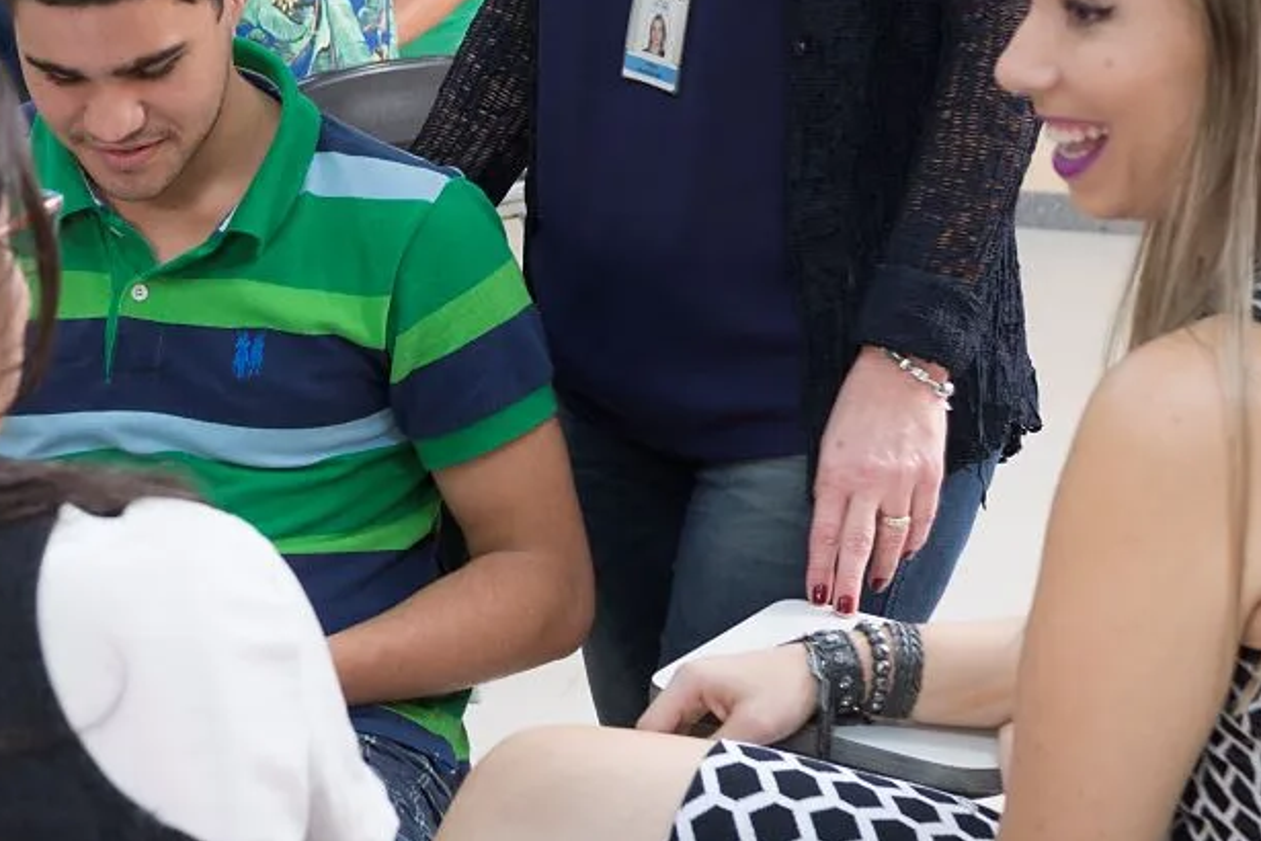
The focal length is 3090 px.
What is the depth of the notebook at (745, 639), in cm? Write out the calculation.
Opposite edges: (651, 681), (842, 614)
Real size ≈ 12.9 cm
Apparent size = √((842 - 651)² + (681 - 614)²) = 202 px
Distance from the camera = focal length · real size / apparent size = 3090 · 12.9 / 202 = 197.3 cm
